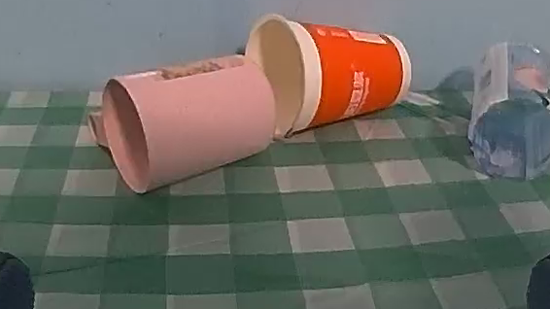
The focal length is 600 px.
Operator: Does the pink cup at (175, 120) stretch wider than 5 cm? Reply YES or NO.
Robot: YES
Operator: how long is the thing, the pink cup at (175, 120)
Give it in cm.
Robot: approximately 11.8 cm
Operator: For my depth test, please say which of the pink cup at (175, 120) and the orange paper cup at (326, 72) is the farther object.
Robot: the orange paper cup
